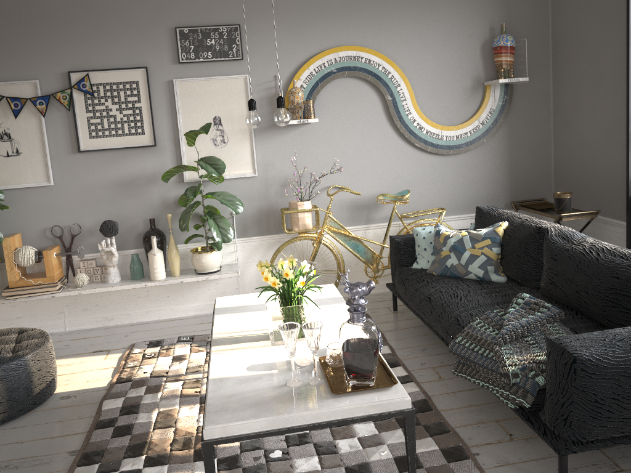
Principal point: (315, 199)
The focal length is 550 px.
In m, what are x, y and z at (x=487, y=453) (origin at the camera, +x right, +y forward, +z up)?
(0.74, 2.36, -1.10)

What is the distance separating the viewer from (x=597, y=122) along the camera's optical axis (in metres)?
4.17

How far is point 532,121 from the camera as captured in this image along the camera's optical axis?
15.5ft

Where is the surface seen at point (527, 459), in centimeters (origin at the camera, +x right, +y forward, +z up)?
(90, 230, -110)

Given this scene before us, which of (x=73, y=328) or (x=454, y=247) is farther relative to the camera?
(x=73, y=328)

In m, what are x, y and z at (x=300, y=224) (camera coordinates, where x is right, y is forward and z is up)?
(-0.12, 4.26, -0.20)

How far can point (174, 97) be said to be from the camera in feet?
13.9

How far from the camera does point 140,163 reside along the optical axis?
4.27 metres

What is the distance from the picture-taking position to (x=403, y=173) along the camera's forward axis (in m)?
4.60

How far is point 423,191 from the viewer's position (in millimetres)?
4648

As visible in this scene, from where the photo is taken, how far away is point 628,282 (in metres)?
2.38

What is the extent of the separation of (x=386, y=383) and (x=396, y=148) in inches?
112

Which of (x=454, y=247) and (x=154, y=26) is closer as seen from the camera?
(x=454, y=247)

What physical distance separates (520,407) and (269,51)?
3.12 meters

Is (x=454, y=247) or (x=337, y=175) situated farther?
(x=337, y=175)

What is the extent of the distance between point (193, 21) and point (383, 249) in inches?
92.0

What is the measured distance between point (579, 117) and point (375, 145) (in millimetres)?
1639

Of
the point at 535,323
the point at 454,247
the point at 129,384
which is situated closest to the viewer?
the point at 535,323

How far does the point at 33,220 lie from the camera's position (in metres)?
4.20

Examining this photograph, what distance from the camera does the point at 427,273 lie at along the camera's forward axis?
3.73 m

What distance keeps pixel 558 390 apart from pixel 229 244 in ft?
9.56

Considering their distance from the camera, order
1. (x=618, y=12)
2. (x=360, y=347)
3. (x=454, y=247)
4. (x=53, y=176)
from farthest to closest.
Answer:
(x=53, y=176) > (x=618, y=12) > (x=454, y=247) > (x=360, y=347)

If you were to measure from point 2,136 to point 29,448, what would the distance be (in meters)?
2.38
